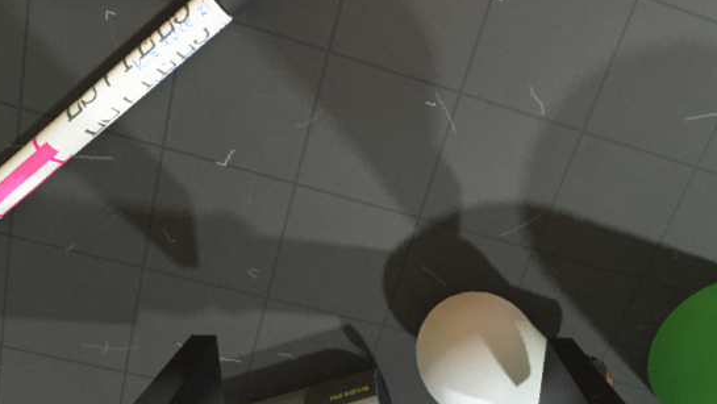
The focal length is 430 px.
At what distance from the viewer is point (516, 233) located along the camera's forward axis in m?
0.130

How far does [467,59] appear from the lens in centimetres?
11.7

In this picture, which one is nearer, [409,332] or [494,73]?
[494,73]

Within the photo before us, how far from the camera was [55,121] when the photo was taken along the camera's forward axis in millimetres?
115

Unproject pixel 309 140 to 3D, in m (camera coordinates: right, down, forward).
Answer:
(-0.014, -0.018, 0.123)

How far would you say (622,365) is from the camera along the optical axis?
0.463 ft

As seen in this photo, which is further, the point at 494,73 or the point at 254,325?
the point at 254,325

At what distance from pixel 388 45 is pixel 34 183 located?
103 millimetres

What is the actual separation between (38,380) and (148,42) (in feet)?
0.378

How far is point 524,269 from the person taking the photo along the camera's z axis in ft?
0.435

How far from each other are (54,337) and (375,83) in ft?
0.417

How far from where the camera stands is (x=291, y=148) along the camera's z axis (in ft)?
0.407

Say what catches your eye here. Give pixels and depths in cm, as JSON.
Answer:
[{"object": "pen", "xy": [111, 98], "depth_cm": 11.3}, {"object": "bulb", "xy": [483, 357], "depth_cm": 10.4}]

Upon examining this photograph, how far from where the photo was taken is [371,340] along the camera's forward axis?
13.9 centimetres

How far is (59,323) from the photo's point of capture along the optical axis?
0.139 m

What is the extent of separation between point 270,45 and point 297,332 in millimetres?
87

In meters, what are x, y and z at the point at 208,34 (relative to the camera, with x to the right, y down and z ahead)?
(-0.038, -0.042, 0.111)
